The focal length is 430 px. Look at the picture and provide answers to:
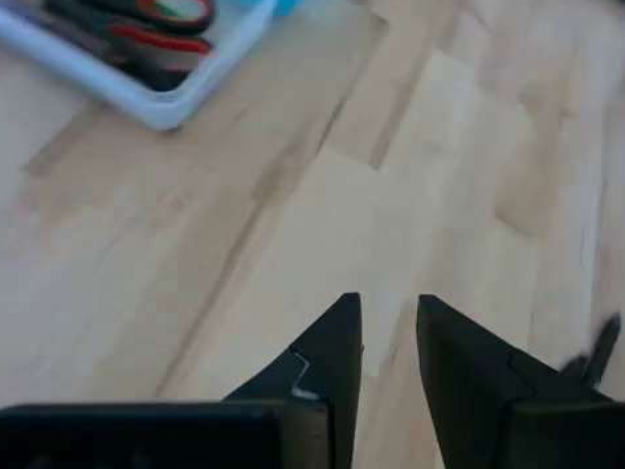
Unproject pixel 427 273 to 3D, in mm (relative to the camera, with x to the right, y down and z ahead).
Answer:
(77, 26, 282)

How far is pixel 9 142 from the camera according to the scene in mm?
247

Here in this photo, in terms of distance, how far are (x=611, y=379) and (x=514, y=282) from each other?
0.295 ft

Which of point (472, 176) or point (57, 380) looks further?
point (472, 176)

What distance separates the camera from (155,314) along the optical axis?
226mm

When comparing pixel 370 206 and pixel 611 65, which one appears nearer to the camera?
pixel 370 206

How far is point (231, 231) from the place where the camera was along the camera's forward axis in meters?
0.258

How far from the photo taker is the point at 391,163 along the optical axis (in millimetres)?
317

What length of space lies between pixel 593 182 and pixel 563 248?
3.34 inches

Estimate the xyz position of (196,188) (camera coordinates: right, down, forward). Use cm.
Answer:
(-6.9, -2.7, 26.4)

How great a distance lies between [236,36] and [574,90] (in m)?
0.331

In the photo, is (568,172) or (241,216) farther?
(568,172)

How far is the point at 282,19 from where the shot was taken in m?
0.351

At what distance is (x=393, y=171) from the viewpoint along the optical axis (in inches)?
12.40

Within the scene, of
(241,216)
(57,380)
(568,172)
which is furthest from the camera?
(568,172)

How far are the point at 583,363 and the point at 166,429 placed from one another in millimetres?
318

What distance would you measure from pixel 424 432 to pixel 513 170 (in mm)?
226

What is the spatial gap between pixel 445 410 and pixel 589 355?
10.47 inches

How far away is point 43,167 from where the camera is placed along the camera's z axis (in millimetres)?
246

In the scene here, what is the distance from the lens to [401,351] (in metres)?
0.253

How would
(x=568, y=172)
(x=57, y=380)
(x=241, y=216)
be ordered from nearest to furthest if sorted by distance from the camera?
(x=57, y=380) → (x=241, y=216) → (x=568, y=172)

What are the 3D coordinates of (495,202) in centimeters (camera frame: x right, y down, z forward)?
(14.7, -2.6, 33.0)

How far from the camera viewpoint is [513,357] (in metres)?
0.068
